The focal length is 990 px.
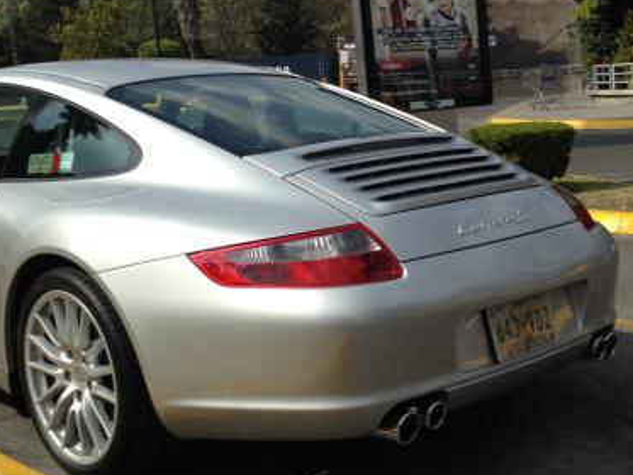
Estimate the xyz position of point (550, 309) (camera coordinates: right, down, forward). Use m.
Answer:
(0.76, 0.23, 3.25)

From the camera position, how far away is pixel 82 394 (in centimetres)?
322

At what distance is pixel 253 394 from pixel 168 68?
5.38ft

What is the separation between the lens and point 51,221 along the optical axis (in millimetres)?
3225

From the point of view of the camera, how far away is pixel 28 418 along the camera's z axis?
12.1ft

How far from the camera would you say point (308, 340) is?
272 cm

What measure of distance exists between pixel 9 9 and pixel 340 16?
22.2m

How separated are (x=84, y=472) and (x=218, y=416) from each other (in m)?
0.62

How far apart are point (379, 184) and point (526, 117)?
67.5ft

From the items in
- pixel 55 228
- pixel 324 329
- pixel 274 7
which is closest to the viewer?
pixel 324 329

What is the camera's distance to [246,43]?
61.0 meters

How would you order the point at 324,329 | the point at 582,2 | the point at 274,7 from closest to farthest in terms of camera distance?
the point at 324,329
the point at 582,2
the point at 274,7

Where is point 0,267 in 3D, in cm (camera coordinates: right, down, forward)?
(-110, 10, 342)

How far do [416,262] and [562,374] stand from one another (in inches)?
63.9

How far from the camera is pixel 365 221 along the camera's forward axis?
2.91 m

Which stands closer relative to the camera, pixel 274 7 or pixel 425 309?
pixel 425 309

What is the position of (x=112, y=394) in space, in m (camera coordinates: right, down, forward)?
(-0.64, 0.49, 3.10)

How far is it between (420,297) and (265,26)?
59309mm

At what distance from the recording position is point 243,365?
9.21ft

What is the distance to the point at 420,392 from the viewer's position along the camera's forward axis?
9.33 feet

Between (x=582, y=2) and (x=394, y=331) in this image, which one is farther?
(x=582, y=2)

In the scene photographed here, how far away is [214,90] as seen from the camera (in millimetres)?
3750

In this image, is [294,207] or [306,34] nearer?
[294,207]
